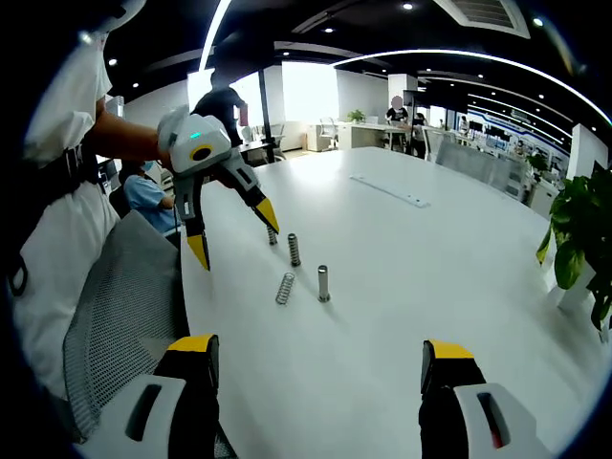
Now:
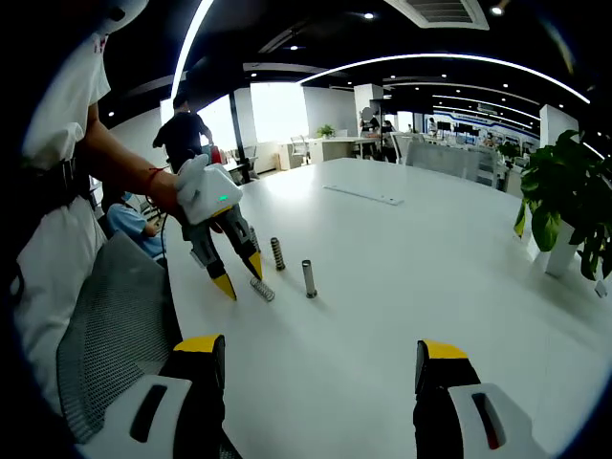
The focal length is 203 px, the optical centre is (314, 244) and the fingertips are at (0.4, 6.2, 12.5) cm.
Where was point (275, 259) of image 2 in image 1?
[291, 255]
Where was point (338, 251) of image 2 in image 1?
[356, 253]
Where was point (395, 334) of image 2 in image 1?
[403, 349]
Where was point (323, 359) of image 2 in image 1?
[328, 366]
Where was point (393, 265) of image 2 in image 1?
[411, 276]
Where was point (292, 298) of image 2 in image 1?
[303, 299]
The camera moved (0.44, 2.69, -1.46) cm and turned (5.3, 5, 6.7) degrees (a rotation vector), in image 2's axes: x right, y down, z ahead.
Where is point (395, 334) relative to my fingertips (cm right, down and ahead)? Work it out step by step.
In image 1: (403, 349)
Lens distortion: too large to triangulate
Estimated depth ≈ 21.2 cm
Right of the camera ≈ 9.6 cm
Down from the camera ≈ 10.7 cm
From the fingertips = (right, down, depth) − fingertips = (9.6, 10.7, 21.2) − (0.4, 6.2, 12.5) = (9.2, 4.5, 8.7) cm
Between the fingers? no
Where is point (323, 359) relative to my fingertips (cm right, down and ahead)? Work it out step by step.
In image 1: (328, 366)
Lens distortion: too large to triangulate
Estimated depth ≈ 19.8 cm
Right of the camera ≈ 1.0 cm
Down from the camera ≈ 12.6 cm
From the fingertips = (right, down, depth) − fingertips = (1.0, 12.6, 19.8) − (0.4, 6.2, 12.5) = (0.6, 6.4, 7.3) cm
Between the fingers? no
